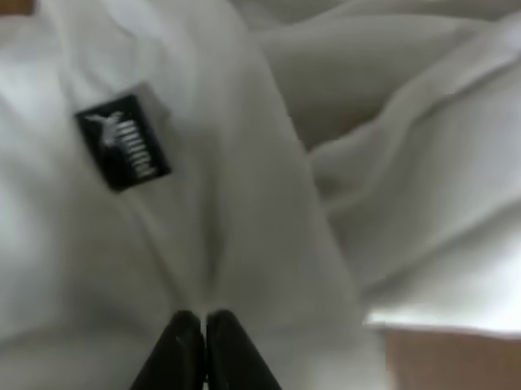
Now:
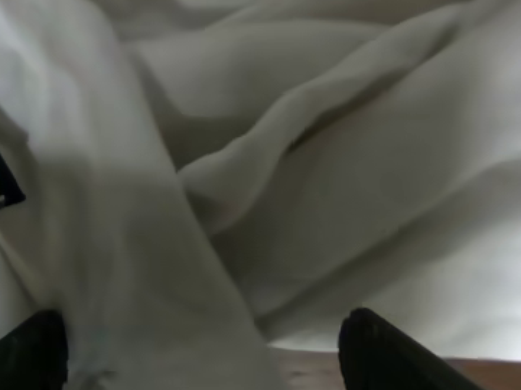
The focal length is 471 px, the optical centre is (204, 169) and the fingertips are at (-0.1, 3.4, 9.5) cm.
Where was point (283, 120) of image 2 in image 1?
[405, 109]
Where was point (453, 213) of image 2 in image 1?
out of view
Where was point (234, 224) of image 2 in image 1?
[352, 204]
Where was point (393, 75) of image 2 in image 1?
[499, 69]
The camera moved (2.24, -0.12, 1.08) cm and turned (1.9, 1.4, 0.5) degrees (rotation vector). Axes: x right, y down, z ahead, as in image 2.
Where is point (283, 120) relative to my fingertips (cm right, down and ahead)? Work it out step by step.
In image 1: (405, 109)
Lens distortion: small
Corrected for the turn = (405, 109) rotated by (-1.9, -1.4, -0.5) degrees = (390, 124)
Parallax in x = 390 - 283 = 107 px
Pixels from centre = 390 - 204 = 186 px
Depth = (focal length * move right - pixels from centre * move ahead) / parallax = (471 * 2.24 - 186 * 1.08) / 107 = (1055.04 - 200.88) / 107 = 854.16 / 107 = 8.0 cm
Right of the camera = (x - centre x) * depth / focal length = (283 - 204) * 8.0 / 471 = 1.3 cm
Down from the camera = (y - centre y) * depth / focal length = (120 - 169) * 8.0 / 471 = -0.8 cm
Offset = (right, down, depth) - fingertips = (1.3, -0.8, 8.0) - (-0.1, 3.4, 9.5) = (1.4, -4.2, -1.5) cm
Between the fingers? no
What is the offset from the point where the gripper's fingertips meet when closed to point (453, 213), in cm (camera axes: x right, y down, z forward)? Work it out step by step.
In image 1: out of view, so can't triangulate
Estimated depth ≈ 9.3 cm
Right of the camera = (x - centre x) * depth / focal length = (453 - 204) * 9.3 / 471 = 4.9 cm
Down from the camera = (y - centre y) * depth / focal length = (213 - 169) * 9.3 / 471 = 0.9 cm
Offset = (right, down, depth) - fingertips = (4.9, 0.9, 9.3) - (-0.1, 3.4, 9.5) = (5.0, -2.5, -0.2) cm
Between the fingers? no
